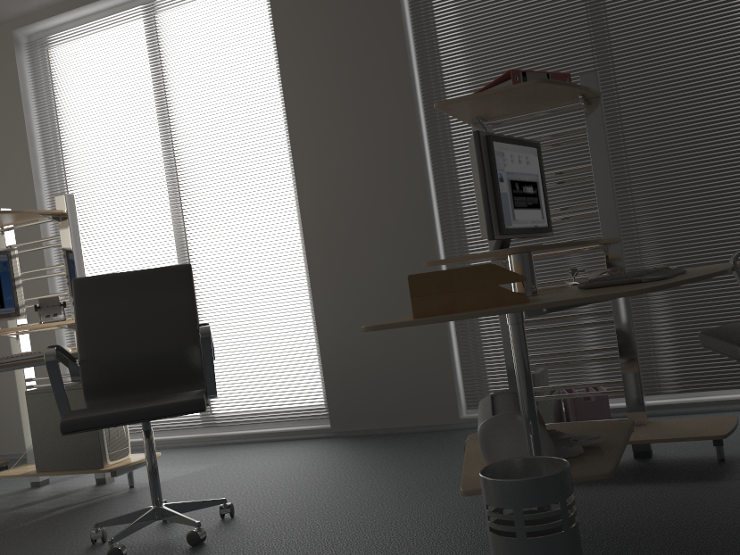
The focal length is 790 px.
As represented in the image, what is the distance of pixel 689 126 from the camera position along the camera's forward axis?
3867 millimetres

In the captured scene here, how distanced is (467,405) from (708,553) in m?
2.34

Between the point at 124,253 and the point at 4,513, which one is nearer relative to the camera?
the point at 4,513

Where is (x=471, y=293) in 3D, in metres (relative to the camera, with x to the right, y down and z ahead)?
(0.27, 0.04, 2.07)

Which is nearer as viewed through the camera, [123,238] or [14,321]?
[14,321]

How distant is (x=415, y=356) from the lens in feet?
14.5

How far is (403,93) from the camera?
14.4 feet

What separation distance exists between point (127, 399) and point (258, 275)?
6.19 feet

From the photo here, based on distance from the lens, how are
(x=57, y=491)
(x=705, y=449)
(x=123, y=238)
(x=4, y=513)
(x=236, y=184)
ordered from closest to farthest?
(x=705, y=449) → (x=4, y=513) → (x=57, y=491) → (x=236, y=184) → (x=123, y=238)

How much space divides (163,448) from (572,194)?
3.00 m

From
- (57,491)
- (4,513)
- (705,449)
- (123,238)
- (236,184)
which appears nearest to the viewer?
(705,449)

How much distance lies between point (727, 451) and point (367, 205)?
2.30 metres

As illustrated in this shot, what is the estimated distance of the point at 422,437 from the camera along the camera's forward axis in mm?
4232

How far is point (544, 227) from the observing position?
299cm

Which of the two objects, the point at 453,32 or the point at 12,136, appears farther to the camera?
the point at 12,136

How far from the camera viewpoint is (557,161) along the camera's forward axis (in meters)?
4.13

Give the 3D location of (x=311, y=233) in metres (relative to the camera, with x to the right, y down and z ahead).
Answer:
(-0.34, -0.26, 4.65)

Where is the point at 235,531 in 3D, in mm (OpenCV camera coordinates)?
(-504, 952, 2969)

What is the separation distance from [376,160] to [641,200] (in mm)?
1451

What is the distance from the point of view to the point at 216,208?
5.13 m

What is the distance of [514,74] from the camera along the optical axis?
2873mm

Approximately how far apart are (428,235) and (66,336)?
9.02 ft

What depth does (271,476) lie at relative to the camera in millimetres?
3835
